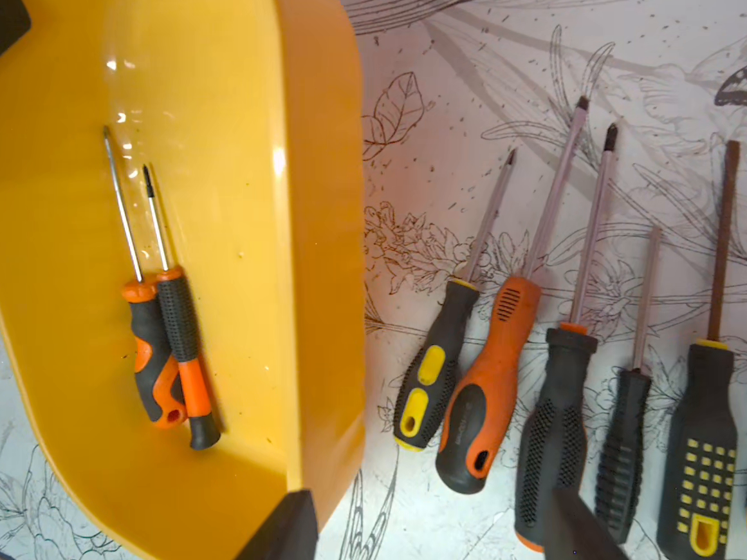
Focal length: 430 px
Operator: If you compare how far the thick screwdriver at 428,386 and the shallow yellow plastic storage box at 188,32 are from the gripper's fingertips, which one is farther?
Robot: shallow yellow plastic storage box
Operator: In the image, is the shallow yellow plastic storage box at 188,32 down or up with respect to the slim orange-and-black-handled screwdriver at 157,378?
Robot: up
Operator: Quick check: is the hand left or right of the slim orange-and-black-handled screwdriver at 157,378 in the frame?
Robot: right
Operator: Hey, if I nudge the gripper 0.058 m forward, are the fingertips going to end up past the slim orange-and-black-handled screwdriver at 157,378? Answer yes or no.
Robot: no
